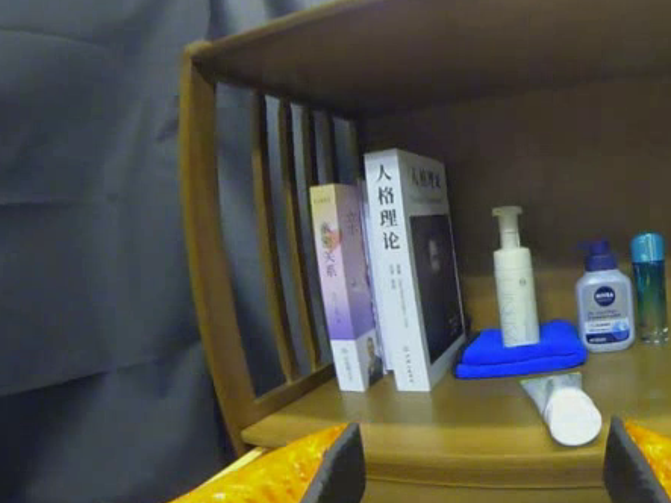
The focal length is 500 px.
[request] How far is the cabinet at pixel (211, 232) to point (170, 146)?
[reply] 637 mm
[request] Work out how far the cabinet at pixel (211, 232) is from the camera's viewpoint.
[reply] 426 mm
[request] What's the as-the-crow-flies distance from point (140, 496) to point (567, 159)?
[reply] 976 mm
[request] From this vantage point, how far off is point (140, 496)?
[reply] 784 mm
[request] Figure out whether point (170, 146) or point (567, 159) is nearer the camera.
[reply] Point (567, 159)
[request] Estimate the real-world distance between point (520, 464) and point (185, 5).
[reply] 1203 mm
